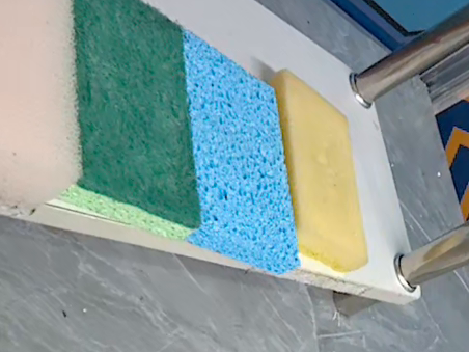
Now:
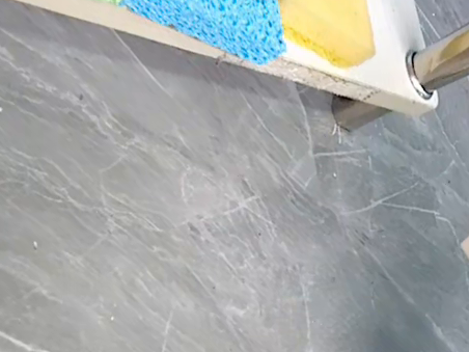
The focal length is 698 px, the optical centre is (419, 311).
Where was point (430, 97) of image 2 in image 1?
[414, 290]
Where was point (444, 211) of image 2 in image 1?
out of view
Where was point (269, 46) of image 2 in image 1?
[287, 262]
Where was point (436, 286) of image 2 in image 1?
out of view
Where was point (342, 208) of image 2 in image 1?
out of view
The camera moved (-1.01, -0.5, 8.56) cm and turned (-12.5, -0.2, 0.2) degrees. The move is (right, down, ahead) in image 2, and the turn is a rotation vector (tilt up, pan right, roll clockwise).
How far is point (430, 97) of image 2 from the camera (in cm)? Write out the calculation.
In image 1: (414, 290)
Lens distortion: small, but non-square pixels can throw off triangulation
Depth by eye ~ 46.0 cm
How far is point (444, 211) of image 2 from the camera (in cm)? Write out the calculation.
In image 1: out of view, so can't triangulate
Depth by eye ~ 59.1 cm
